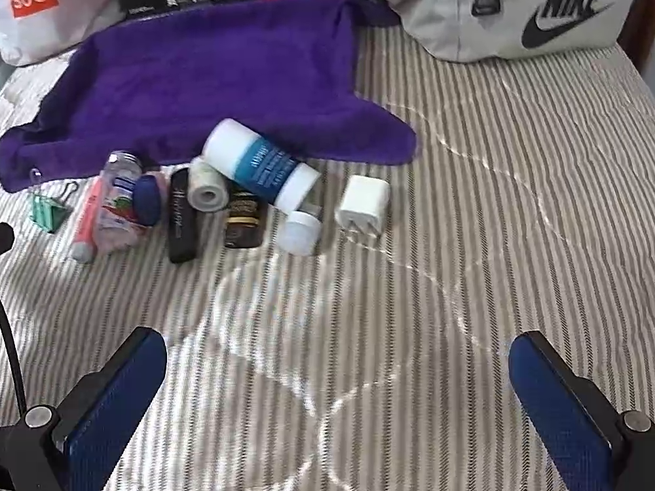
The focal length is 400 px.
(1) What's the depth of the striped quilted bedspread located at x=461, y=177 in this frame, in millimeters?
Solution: I'd estimate 292 millimeters.
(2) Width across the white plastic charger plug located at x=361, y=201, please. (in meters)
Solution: Somewhere near 0.031 meters.
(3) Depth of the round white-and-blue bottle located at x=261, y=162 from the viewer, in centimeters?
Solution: Close to 25.7 centimeters.
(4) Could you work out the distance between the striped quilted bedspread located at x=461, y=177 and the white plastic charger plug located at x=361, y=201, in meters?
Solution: Around 0.086 meters.
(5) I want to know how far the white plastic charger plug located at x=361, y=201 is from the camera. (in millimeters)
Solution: About 259 millimeters from the camera.
